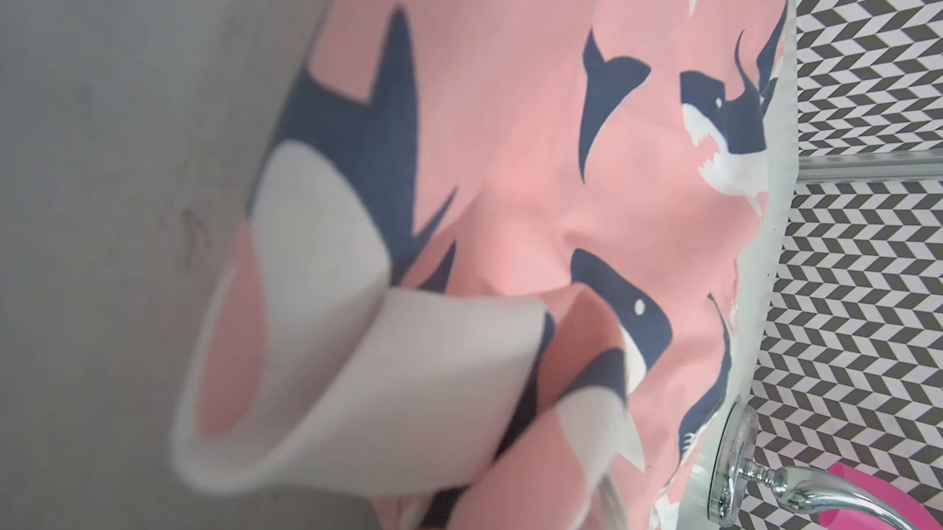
Sideways and up-down adjustment to point the claw at the fabric near column 554, row 189? Roughly is fine. Right by 2 centimeters / up by 6 centimeters
How far does the hand need to go straight ahead to be even with the fabric near column 554, row 189? Roughly is fine. 4 centimeters
